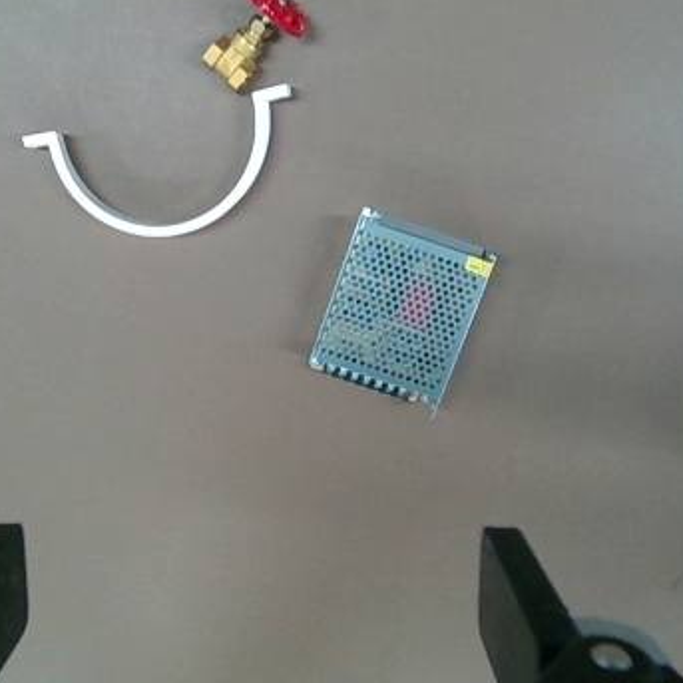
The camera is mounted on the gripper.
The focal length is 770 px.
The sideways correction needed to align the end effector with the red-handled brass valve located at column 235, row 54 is 0.036 m to the left.
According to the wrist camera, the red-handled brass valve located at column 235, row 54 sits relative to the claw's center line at 0.185 m up.
